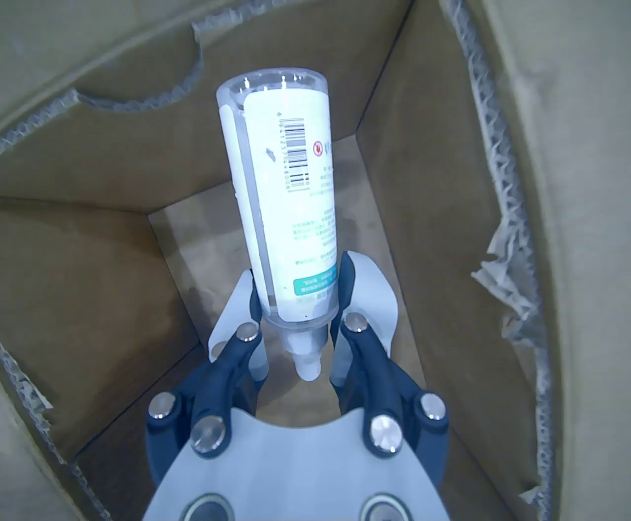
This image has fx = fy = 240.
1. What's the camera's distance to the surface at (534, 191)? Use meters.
0.069 meters.
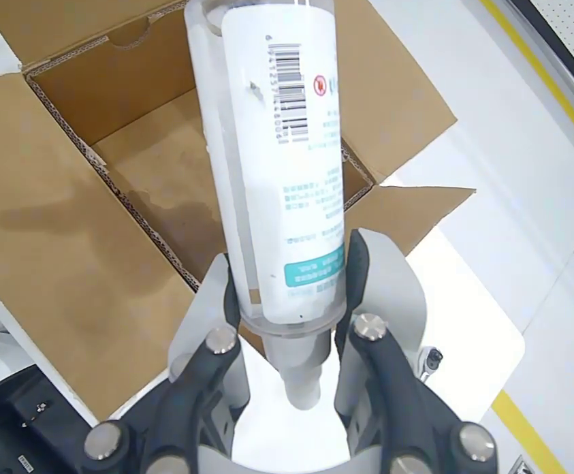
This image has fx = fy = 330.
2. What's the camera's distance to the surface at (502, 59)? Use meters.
1.676 meters.
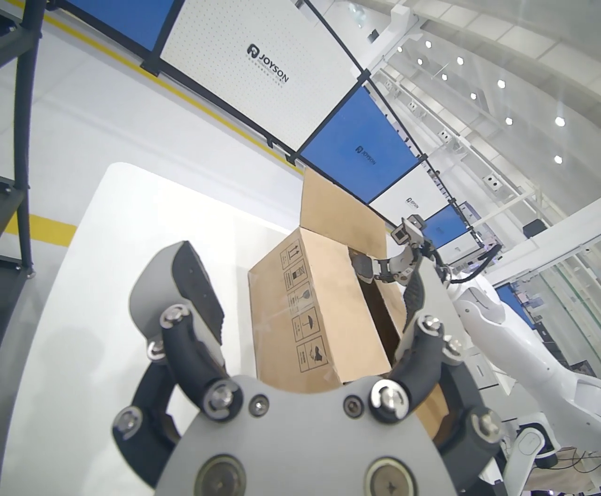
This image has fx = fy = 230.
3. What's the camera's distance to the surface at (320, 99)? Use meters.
2.169 meters.
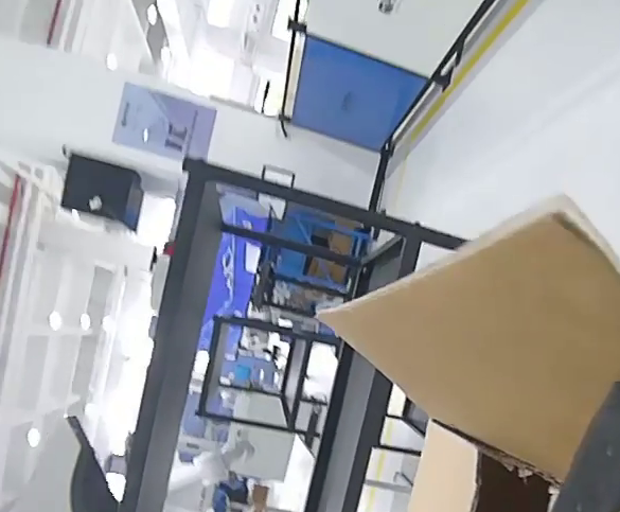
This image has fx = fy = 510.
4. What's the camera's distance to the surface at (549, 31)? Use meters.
2.310 meters.
